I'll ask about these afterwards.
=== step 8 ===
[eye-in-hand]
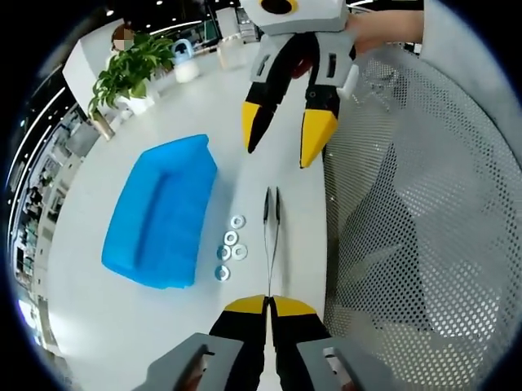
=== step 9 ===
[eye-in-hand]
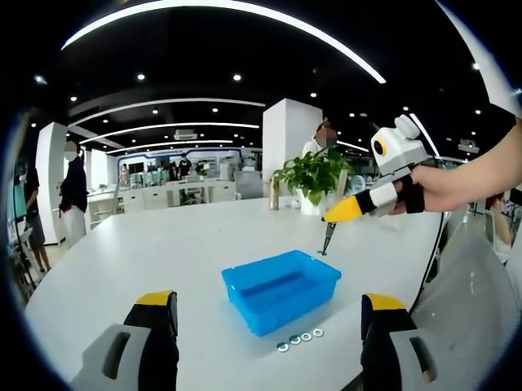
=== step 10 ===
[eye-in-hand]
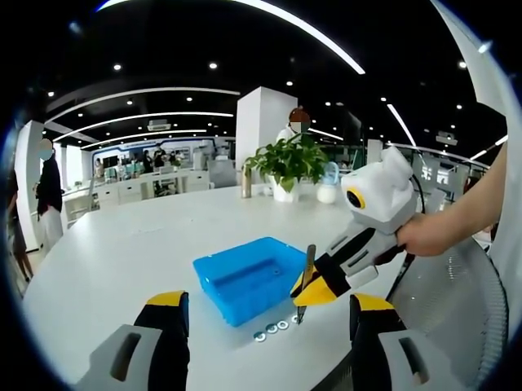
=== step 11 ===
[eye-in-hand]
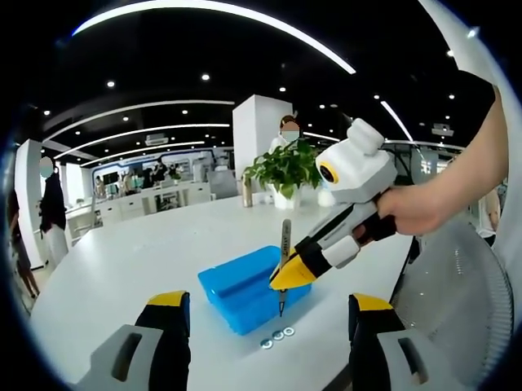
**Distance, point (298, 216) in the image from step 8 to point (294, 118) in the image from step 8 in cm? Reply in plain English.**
The distance is about 17.8 centimeters.

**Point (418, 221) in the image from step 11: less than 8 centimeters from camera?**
No

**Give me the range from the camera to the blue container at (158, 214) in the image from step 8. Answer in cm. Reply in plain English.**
The blue container at (158, 214) in the image from step 8 sits about 19.9 centimeters away.

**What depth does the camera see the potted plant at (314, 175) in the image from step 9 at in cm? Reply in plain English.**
Its depth is about 69.4 centimeters.

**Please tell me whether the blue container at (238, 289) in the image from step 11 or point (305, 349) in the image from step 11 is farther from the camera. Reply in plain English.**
The blue container at (238, 289) in the image from step 11, I'd say.

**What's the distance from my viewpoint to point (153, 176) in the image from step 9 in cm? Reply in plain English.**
Somewhere near 376.1 centimeters.

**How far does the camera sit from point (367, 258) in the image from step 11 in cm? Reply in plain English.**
Roughly 35.8 centimeters.

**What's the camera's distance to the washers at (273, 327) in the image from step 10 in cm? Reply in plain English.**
Roughly 19.8 centimeters.

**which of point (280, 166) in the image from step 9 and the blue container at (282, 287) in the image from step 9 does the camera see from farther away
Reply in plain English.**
I'd go with point (280, 166) in the image from step 9.

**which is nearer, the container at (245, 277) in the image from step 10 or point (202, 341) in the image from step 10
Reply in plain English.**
Point (202, 341) in the image from step 10 is nearer.

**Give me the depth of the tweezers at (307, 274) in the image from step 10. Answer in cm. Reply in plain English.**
Estimated at 18.6 centimeters.

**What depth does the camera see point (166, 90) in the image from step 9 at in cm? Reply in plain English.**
Maybe 211.6 centimeters.

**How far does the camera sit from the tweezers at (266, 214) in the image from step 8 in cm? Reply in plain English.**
That's 18.1 centimeters.

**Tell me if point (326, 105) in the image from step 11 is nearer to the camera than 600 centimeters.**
Yes

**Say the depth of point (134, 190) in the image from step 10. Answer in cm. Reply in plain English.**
That's 181.3 centimeters.

